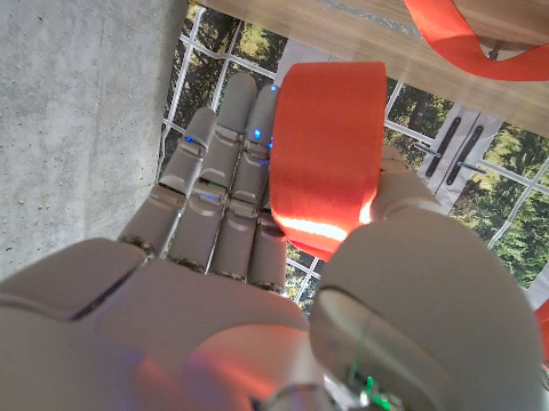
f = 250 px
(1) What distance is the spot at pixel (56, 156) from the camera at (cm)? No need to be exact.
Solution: 52
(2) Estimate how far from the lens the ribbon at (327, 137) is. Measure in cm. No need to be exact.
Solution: 10
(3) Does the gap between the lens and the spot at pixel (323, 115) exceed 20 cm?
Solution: No
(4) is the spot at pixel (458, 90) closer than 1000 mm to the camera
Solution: Yes
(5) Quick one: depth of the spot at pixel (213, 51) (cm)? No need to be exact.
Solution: 64
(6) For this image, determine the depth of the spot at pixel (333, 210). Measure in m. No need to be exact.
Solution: 0.10
